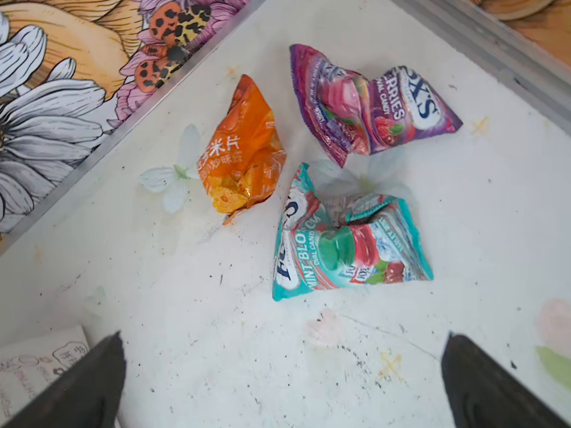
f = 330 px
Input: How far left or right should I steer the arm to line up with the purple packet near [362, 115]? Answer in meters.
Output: right: 0.075 m
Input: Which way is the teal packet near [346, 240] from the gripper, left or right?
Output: right
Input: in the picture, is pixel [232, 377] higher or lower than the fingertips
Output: lower
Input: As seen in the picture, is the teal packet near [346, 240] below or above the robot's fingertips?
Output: above
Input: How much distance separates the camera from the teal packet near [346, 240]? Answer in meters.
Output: 0.267 m
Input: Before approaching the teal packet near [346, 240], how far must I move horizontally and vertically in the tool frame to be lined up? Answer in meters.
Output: right: 0.054 m, then down: 0.082 m
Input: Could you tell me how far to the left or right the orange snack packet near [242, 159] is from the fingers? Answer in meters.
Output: left: 0.038 m
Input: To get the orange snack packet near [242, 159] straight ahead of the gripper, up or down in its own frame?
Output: down
